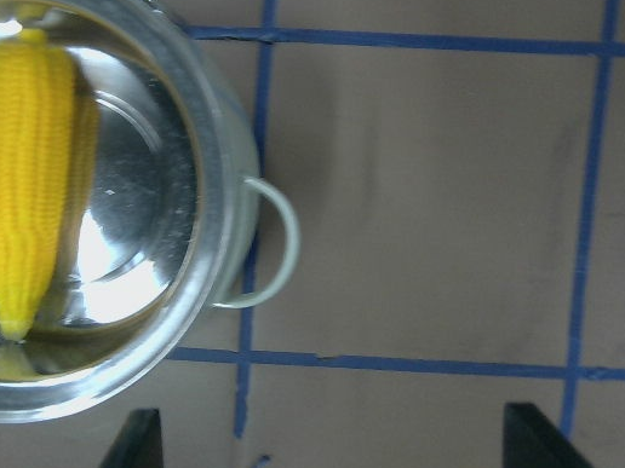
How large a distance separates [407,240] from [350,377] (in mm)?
115

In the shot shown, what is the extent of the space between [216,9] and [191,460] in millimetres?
346

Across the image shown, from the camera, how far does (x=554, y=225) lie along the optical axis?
426 millimetres

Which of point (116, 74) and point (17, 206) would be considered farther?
point (116, 74)

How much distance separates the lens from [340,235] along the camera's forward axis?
1.391 ft

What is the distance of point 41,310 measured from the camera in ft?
1.242

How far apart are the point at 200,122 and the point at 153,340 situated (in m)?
0.120

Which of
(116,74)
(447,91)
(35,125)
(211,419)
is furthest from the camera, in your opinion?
(211,419)

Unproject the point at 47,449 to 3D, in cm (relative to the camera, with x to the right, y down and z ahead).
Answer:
(-20.9, 17.1, 44.0)

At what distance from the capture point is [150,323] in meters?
0.297

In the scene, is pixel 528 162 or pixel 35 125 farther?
pixel 528 162

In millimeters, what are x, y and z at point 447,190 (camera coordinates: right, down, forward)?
(100, -33, 422)

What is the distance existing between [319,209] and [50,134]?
19.1 centimetres

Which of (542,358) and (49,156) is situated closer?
(49,156)

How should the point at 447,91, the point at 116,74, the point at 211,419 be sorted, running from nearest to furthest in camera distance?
the point at 116,74 → the point at 447,91 → the point at 211,419

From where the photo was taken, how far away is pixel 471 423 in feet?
1.456

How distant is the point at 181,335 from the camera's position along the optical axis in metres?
0.306

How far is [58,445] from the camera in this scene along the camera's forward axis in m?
0.440

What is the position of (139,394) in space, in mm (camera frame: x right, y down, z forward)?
(-134, 125, 436)

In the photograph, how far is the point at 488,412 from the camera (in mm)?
443

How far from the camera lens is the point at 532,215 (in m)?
0.425

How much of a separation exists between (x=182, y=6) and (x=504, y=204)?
27.9 cm

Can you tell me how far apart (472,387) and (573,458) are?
33.6cm
